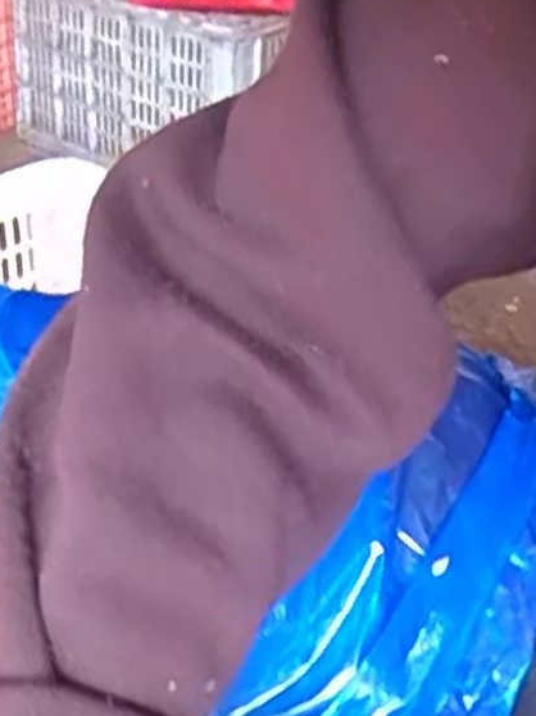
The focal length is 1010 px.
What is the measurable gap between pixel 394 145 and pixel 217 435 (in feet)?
0.301

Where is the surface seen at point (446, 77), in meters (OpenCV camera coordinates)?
(0.043, -0.068, 0.246)

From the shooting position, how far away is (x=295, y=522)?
0.987 feet

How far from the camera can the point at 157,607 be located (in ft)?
0.862

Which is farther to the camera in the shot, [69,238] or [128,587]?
[69,238]

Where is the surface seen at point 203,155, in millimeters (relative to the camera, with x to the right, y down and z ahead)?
(-20, -62, 307)

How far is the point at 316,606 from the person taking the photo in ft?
1.096

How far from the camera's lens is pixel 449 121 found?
0.249 meters

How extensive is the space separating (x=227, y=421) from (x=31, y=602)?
0.234 ft

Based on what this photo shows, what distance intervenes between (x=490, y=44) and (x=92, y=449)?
5.48 inches

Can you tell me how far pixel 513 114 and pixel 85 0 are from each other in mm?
1334

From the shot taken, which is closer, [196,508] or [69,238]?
[196,508]

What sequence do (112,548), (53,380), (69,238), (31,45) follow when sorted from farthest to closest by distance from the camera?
(31,45), (69,238), (53,380), (112,548)

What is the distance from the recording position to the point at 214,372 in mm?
285

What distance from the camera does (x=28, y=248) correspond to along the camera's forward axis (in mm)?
939

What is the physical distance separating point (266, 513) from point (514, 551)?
104 millimetres

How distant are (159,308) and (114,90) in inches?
50.69

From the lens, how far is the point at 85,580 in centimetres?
25.6

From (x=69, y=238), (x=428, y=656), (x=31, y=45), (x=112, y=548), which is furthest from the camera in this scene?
(x=31, y=45)

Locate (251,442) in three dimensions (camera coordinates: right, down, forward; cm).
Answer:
(-0.5, 2.4, 29.0)

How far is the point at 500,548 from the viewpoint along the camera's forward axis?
351 millimetres

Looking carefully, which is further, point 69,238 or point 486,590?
point 69,238

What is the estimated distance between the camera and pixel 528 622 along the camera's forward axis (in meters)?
0.341
